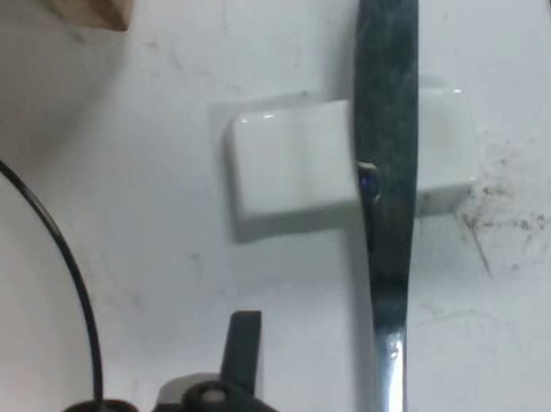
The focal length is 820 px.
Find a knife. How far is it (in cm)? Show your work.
Location: (385, 55)
Edges: (359, 187), (416, 188)
Size in pixels = sqrt((416 - 359)^2 + (188 - 187)^2) = 57 px
True size: about 1.6 cm
Depth = focal length * true size / size in pixels = 820 * 1.6 / 57 = 23.0 cm
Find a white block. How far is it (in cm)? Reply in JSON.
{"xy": [291, 157], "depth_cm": 22.9}
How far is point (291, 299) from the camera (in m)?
0.237
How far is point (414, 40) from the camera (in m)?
0.228
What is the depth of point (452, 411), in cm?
23.5
